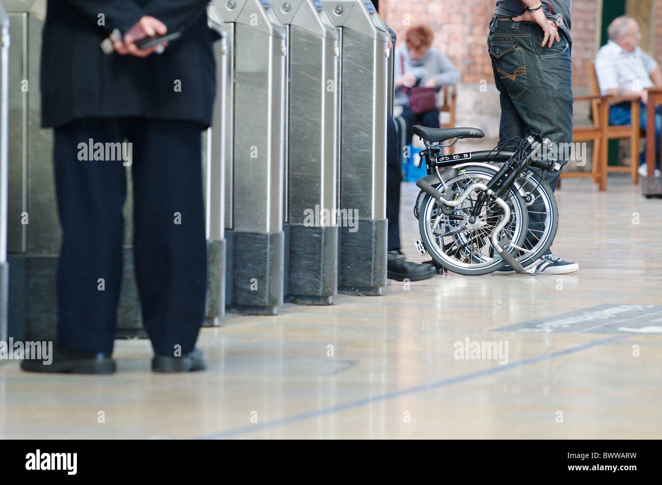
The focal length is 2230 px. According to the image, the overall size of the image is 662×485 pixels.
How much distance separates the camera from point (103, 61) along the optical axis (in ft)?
15.3

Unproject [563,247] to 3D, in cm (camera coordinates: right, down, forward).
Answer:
(114, 2, 1098)

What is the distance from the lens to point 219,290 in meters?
6.06

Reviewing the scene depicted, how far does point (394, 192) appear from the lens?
8.77 metres

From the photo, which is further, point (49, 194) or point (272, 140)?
point (272, 140)

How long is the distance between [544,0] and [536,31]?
0.15 metres

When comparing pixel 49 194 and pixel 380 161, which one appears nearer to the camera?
pixel 49 194

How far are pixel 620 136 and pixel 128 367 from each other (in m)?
17.8

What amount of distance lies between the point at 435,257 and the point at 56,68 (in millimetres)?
4214

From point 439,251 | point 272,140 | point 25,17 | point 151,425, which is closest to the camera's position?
point 151,425

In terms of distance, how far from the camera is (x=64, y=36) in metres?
4.68

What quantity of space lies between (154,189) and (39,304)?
2.87 ft

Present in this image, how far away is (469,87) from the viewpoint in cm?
2694

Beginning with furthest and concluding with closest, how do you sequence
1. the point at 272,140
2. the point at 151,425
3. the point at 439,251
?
the point at 439,251 → the point at 272,140 → the point at 151,425

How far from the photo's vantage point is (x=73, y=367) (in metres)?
4.75

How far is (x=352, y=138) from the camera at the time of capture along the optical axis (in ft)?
25.3

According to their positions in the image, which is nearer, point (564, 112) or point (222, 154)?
point (222, 154)

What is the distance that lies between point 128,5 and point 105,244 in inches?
20.2

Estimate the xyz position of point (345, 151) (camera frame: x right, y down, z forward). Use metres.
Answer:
(0.05, -0.31, 7.72)

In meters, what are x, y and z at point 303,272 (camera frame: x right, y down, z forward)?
(-0.09, 0.10, 7.17)

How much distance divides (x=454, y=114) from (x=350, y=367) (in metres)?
20.0

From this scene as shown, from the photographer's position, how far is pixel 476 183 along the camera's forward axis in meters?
8.65

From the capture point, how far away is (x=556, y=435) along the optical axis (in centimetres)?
381
